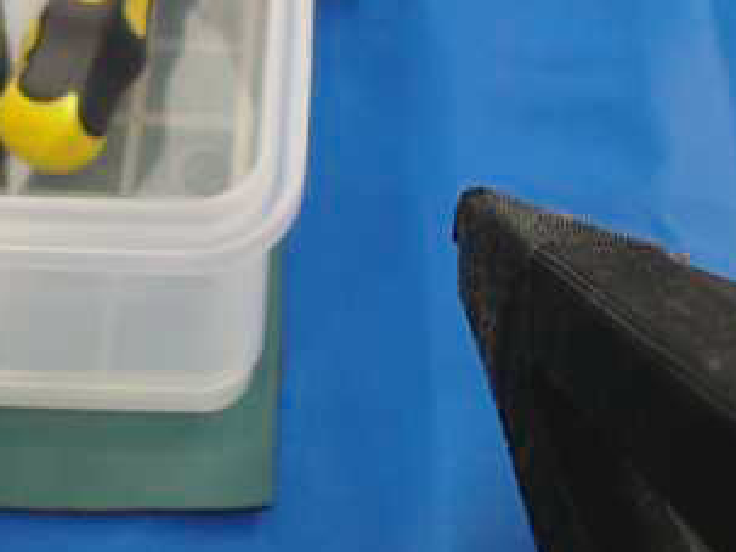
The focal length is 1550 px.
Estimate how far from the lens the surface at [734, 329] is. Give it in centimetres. 11.7cm
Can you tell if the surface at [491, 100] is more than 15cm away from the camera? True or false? true
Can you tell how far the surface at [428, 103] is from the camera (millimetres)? 379mm
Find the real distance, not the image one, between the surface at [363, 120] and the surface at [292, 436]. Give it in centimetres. 8.7cm
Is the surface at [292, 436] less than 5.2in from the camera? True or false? false
